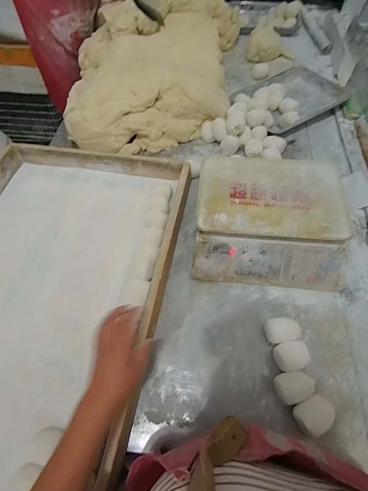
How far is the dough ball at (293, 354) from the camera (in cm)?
52.7
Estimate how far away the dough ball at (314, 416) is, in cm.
47.6
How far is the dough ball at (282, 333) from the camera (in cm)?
55.0
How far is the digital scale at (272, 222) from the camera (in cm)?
65.0
